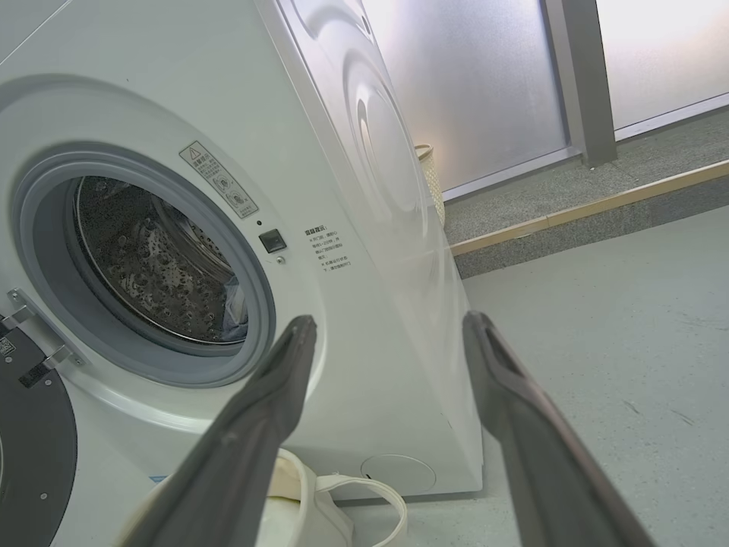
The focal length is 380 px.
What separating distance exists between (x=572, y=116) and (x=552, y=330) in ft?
2.25

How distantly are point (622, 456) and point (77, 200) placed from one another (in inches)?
33.61

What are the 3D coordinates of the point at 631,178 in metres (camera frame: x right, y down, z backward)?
(0.696, -0.247, -0.926)

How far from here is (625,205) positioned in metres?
0.91

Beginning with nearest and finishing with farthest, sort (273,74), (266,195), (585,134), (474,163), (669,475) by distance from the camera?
(273,74), (266,195), (669,475), (585,134), (474,163)

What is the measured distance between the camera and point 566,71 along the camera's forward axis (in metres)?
1.00

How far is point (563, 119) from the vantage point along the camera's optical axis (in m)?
1.12

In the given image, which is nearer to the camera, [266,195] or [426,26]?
[266,195]

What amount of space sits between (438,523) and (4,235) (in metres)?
0.71

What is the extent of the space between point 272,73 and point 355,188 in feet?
0.41

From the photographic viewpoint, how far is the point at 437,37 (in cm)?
106.7

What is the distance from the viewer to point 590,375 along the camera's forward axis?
0.66 m

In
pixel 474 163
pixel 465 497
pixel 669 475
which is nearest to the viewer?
pixel 669 475

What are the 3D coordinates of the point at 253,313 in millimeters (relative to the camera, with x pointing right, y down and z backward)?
(-133, 48, -459)

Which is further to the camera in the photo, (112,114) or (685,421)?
(685,421)

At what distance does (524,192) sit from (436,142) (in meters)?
0.33

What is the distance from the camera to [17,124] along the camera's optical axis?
1.270ft

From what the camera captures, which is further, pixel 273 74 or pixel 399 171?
pixel 399 171

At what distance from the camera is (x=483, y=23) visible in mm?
1027

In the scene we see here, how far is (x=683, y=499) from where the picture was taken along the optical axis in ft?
1.46

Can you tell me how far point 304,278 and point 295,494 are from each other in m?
0.36

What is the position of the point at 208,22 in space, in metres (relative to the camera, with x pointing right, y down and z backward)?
(-0.120, -0.192, -0.289)

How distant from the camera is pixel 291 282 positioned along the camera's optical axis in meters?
0.43
